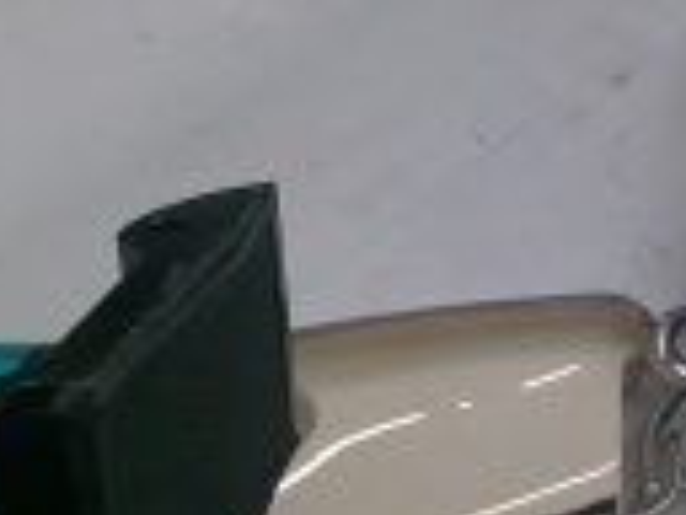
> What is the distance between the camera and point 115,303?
8.8 cm
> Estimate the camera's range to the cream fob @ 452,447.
15.5 cm
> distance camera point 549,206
19.5 cm
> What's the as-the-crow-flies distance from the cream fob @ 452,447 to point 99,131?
10.1 cm
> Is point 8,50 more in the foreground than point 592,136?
no
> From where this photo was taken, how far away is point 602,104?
20.8 cm
